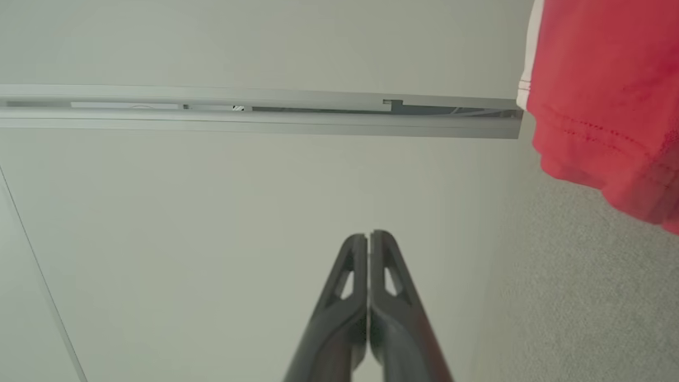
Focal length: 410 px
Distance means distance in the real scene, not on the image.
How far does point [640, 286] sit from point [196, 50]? 71.6 cm.
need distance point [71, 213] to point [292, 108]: 52.0 cm.
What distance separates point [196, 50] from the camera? 71.6 cm.
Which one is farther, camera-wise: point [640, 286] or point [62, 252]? Point [62, 252].
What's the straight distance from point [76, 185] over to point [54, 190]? 5.1 cm.
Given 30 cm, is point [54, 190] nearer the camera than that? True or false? False.
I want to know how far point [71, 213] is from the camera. 86.4 cm.
